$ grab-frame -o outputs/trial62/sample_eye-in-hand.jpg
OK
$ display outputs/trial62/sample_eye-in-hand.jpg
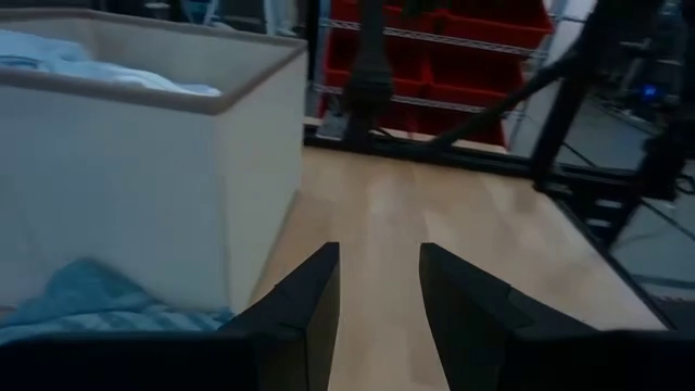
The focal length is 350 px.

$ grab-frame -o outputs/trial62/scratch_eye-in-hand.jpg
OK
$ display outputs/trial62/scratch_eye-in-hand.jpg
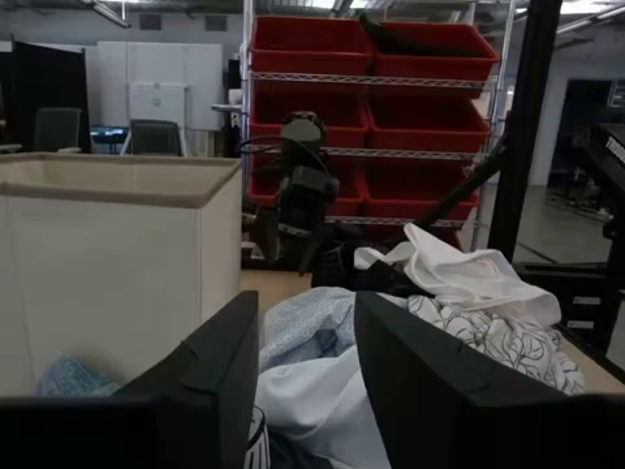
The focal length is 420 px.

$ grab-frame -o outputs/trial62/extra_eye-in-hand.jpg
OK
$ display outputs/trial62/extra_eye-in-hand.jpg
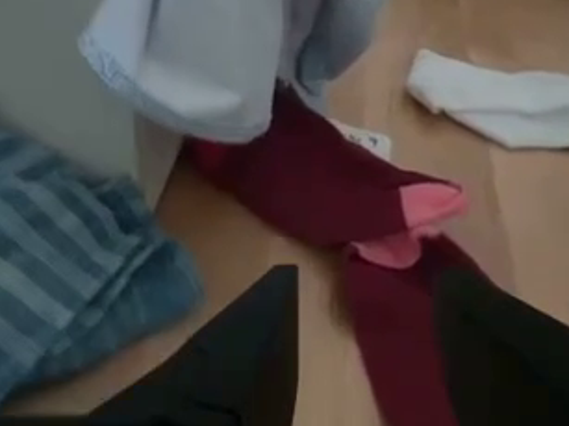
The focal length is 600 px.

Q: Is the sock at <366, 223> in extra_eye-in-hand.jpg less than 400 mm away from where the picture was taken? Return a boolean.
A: true
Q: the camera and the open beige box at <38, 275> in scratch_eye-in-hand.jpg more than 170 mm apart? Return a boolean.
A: true
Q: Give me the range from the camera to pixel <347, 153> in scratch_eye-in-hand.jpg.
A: The camera sees pixel <347, 153> in scratch_eye-in-hand.jpg at a depth of 1931 mm.
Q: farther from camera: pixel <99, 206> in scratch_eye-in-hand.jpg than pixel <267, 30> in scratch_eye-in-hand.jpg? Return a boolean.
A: false
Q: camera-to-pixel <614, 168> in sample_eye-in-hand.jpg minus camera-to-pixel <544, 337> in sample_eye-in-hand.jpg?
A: The front-to-back separation from pixel <544, 337> in sample_eye-in-hand.jpg back to pixel <614, 168> in sample_eye-in-hand.jpg is 713 mm.
